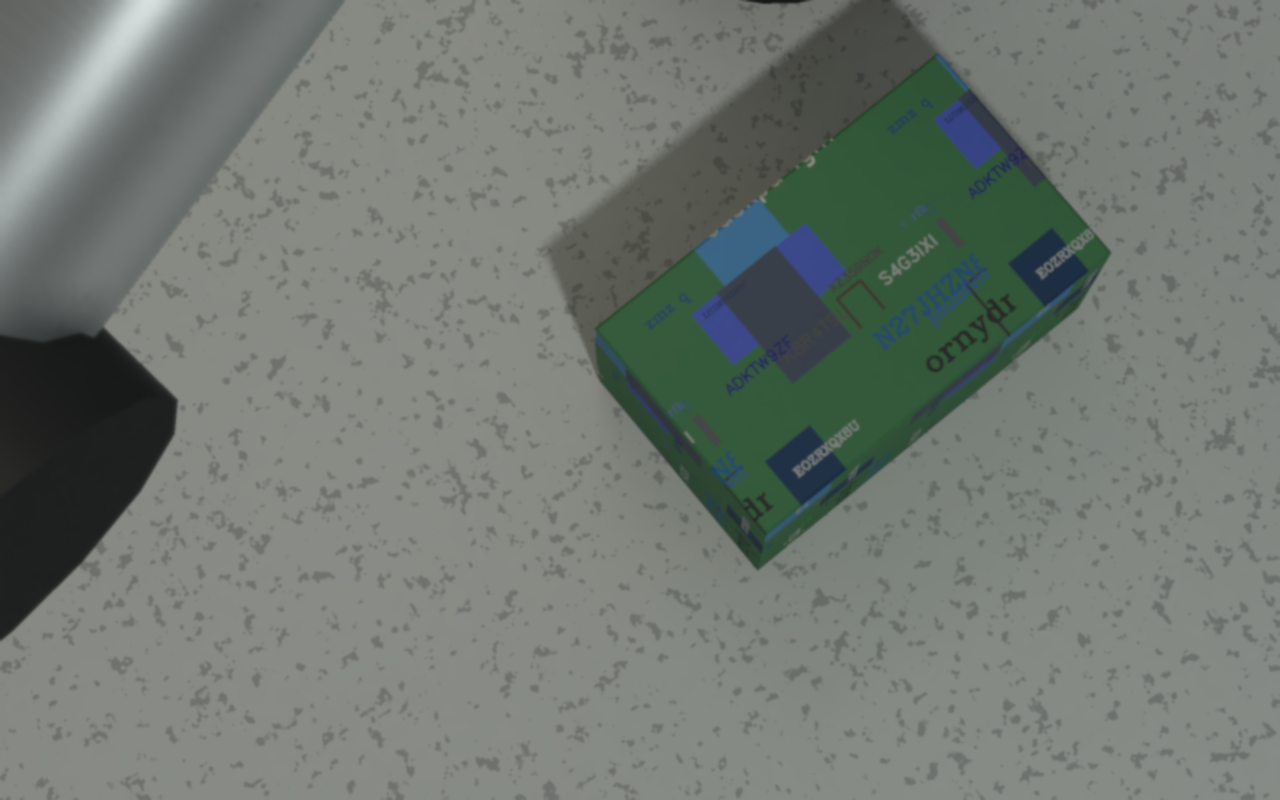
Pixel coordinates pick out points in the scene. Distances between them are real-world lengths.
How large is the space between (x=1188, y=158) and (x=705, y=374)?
174 mm

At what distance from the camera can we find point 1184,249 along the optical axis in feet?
3.15

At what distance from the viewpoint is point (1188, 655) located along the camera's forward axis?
939 mm

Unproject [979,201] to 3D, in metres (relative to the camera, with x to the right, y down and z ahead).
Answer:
(0.089, -0.052, 0.887)

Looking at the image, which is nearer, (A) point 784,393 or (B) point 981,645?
(A) point 784,393

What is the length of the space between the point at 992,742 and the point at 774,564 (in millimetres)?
78

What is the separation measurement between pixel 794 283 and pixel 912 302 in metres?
0.03

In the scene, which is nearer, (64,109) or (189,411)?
(64,109)

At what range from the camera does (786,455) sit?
2.872 feet

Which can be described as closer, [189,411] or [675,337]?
[675,337]

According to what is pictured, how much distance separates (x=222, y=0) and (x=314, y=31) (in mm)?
24

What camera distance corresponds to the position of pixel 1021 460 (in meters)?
0.95

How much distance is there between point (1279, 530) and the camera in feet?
3.10

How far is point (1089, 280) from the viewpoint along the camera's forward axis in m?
0.91

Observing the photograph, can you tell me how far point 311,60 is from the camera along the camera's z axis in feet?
3.18

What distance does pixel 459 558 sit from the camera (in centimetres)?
94.4

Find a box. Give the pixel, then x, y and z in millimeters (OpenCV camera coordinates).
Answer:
(847,310), at (54, -23, 882)

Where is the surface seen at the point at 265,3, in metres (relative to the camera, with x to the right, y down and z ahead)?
(-0.063, -0.067, 0.572)
